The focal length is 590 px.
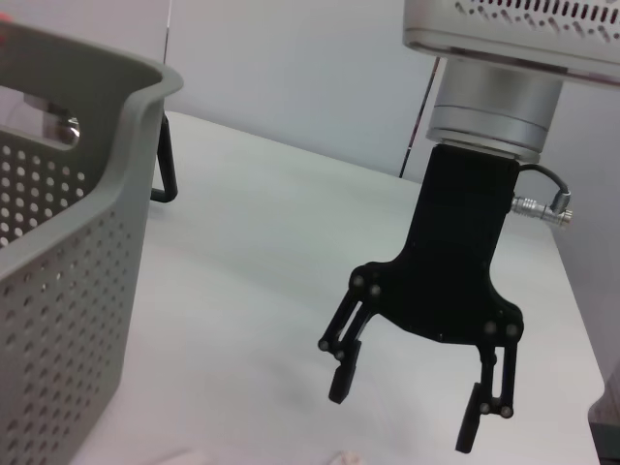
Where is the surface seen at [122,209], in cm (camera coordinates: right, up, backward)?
(-8.3, 1.2, -27.1)

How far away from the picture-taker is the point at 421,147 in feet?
2.77

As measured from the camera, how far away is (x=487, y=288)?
301 millimetres

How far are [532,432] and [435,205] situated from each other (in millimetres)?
208

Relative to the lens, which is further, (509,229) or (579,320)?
(509,229)

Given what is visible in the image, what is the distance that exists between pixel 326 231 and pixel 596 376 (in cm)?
28.4

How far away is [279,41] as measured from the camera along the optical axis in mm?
834

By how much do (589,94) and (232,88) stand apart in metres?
0.49

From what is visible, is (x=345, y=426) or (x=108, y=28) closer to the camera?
(x=345, y=426)

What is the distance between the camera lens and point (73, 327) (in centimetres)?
25.4

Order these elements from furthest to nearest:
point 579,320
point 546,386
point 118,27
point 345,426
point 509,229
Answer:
point 118,27
point 509,229
point 579,320
point 546,386
point 345,426

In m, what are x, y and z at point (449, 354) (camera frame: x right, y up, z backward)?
(0.116, -0.094, -0.474)

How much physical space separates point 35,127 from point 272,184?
10.89 inches

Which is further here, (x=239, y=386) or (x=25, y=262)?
(x=239, y=386)

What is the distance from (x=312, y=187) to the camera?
736 millimetres

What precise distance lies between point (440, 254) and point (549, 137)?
581 mm

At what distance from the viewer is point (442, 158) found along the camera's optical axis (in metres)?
0.30

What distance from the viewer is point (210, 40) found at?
2.806 feet

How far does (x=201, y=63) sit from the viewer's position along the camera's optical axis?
87.2 cm

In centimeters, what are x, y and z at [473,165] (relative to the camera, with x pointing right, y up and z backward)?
(8.4, 3.5, -29.3)

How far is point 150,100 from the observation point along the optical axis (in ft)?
0.81

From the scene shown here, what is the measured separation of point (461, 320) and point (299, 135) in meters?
0.61

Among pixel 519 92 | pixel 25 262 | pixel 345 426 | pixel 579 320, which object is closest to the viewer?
pixel 25 262
